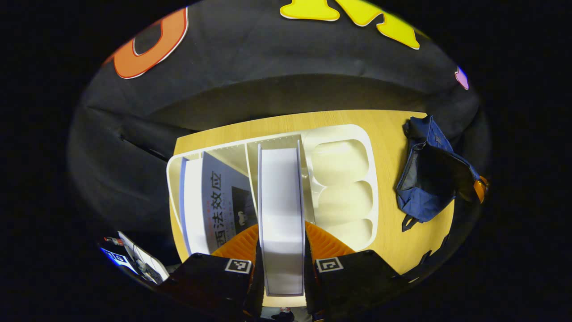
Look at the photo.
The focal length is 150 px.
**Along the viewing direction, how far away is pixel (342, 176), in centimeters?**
~18.9 cm

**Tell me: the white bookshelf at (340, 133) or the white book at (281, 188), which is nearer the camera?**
the white book

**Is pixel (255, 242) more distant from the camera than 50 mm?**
yep

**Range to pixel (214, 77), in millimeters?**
~228 mm

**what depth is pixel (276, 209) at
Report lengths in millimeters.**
~114 mm

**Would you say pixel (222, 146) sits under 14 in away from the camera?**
yep

